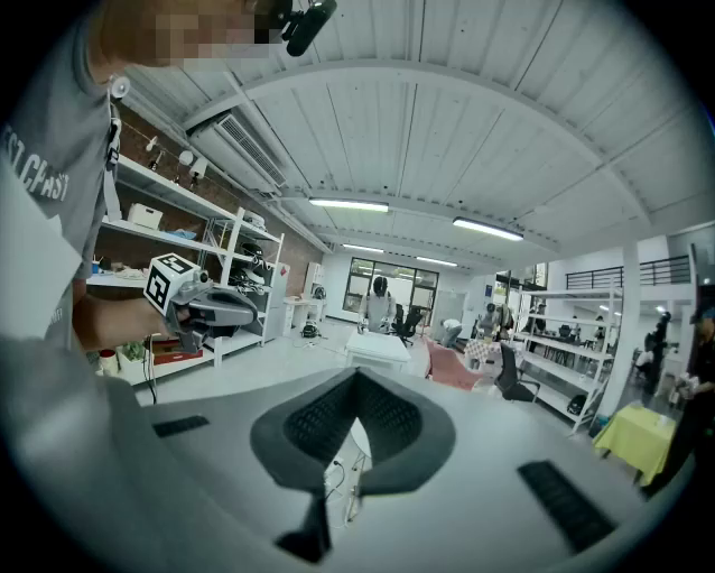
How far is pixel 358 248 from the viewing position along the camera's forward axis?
5.07 meters

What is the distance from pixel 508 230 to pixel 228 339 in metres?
4.44

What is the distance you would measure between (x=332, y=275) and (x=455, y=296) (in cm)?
434.3

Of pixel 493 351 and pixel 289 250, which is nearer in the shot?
pixel 493 351

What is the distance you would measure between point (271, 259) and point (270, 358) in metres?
1.60

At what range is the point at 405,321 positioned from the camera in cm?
471.9

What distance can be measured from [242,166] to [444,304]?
6165 mm

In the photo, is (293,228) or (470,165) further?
(293,228)

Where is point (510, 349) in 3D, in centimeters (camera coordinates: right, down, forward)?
(172.9, 71.8, 145.9)

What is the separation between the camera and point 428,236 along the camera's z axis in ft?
12.28

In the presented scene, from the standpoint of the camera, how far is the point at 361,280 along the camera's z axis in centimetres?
557.5

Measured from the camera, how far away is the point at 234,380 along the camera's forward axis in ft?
5.02

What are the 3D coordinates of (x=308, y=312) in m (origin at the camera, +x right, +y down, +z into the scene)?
(-1.482, 0.787, 5.002)

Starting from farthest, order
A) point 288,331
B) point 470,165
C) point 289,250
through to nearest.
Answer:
point 289,250, point 288,331, point 470,165

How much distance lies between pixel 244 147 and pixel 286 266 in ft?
6.70

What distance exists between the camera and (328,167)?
2.04 metres

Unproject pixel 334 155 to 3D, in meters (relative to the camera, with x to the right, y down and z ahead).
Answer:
(-0.289, -1.638, 1.784)

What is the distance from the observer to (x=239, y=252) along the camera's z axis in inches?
95.84

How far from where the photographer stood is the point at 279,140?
155.6 centimetres

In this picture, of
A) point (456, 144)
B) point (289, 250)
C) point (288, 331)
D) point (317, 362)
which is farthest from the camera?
point (289, 250)

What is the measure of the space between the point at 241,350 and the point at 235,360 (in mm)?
358

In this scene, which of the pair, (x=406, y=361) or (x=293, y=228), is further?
(x=293, y=228)

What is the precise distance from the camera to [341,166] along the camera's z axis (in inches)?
78.21
